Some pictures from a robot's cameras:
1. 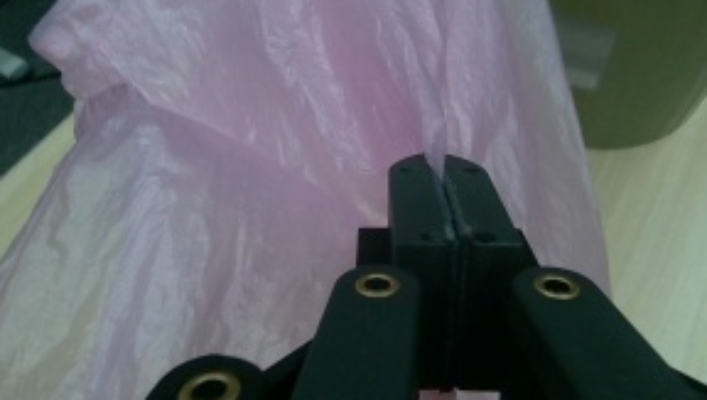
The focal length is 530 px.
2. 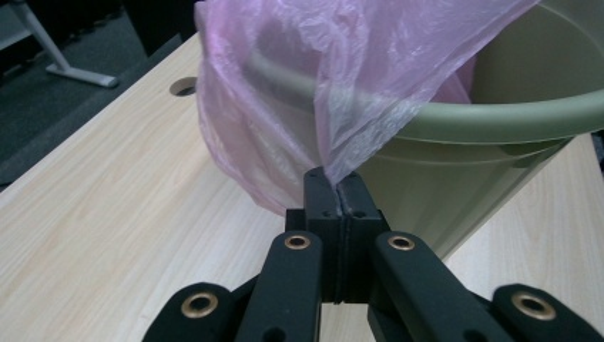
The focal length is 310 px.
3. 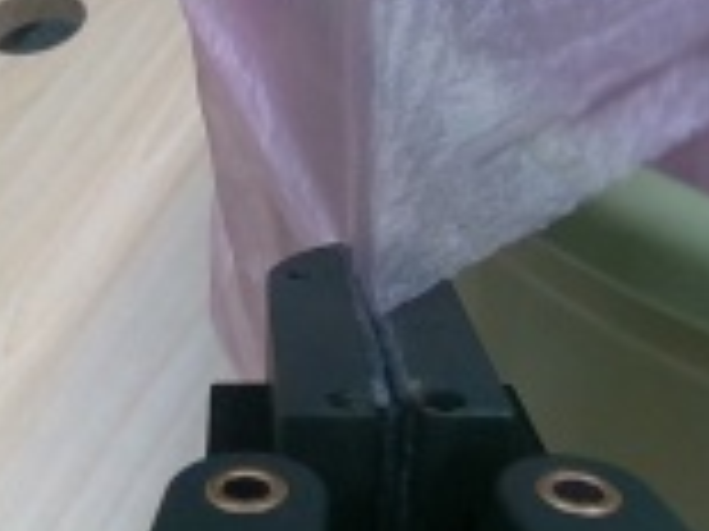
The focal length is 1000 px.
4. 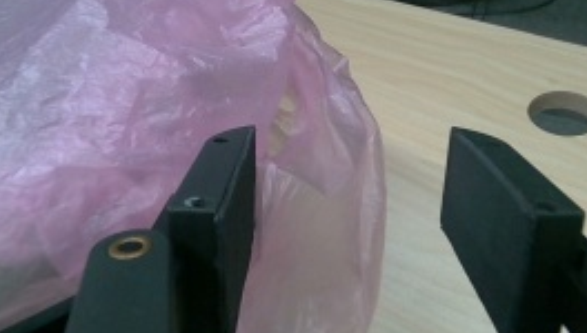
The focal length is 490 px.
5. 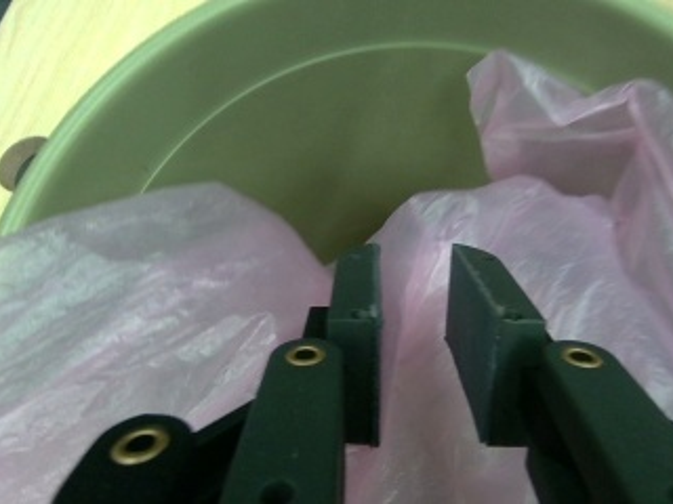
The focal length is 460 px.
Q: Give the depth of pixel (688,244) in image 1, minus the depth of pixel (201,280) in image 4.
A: 247 millimeters
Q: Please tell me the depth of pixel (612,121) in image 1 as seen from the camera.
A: 331 millimeters
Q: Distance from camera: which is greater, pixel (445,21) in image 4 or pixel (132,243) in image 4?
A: Pixel (445,21) in image 4
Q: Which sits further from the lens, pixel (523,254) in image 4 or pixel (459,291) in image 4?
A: Pixel (459,291) in image 4
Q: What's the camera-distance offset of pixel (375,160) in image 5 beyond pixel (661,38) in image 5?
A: 73 millimeters
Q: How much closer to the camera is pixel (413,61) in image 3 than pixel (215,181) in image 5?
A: 77 millimeters
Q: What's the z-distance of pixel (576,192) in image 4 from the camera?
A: 303 millimeters
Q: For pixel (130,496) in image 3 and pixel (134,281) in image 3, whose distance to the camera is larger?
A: Pixel (134,281) in image 3
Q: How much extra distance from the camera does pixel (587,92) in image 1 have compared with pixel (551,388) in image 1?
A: 246 millimeters
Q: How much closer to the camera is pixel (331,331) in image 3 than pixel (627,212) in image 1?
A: 247 millimeters
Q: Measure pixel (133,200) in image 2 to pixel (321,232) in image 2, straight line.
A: 308 millimeters
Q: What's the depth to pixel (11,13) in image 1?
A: 1786 millimeters
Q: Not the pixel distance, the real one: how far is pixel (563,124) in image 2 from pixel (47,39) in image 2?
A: 2285 millimeters
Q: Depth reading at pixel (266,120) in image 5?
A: 174 millimeters
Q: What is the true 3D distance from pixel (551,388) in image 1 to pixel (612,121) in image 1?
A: 315 millimeters
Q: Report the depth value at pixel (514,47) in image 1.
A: 160 millimeters
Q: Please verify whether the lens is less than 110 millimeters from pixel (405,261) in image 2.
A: Yes
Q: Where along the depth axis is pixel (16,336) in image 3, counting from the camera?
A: 331 millimeters
